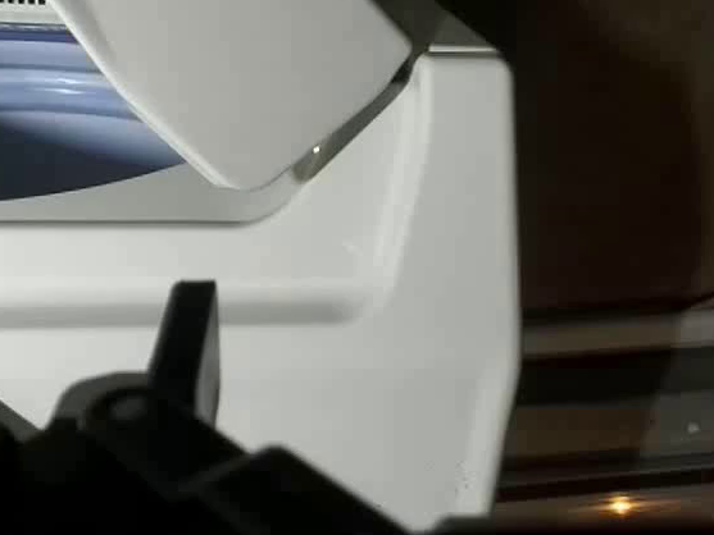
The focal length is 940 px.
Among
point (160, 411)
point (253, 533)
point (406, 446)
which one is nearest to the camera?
point (253, 533)

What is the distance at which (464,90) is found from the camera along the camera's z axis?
1.693ft

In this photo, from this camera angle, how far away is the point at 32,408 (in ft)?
1.605

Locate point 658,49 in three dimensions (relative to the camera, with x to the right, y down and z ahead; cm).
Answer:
(45.0, -32.9, 142.2)

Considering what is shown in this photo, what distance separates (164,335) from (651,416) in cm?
171.1

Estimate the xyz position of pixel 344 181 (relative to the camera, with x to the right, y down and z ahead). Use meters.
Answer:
(-0.008, -0.050, 0.535)

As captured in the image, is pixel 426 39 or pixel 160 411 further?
pixel 426 39

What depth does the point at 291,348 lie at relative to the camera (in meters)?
0.527

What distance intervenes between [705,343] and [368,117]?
1.325m

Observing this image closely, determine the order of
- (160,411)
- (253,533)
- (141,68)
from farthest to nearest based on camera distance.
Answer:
1. (141,68)
2. (160,411)
3. (253,533)

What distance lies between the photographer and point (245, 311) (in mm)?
520

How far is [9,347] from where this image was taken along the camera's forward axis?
478 millimetres

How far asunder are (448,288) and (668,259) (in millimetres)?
1186

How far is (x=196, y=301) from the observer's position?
148 mm

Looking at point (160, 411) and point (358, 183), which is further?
point (358, 183)

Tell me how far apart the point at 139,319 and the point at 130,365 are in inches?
0.98

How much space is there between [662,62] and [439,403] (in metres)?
1.038

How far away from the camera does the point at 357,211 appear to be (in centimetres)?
53.7

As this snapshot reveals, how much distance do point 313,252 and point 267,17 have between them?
14.0 centimetres

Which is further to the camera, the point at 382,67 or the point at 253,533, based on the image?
the point at 382,67

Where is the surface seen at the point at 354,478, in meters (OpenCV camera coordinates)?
(-0.002, 0.126, 0.575)

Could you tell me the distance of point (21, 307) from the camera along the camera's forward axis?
48.7 centimetres

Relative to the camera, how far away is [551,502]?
1.724 m
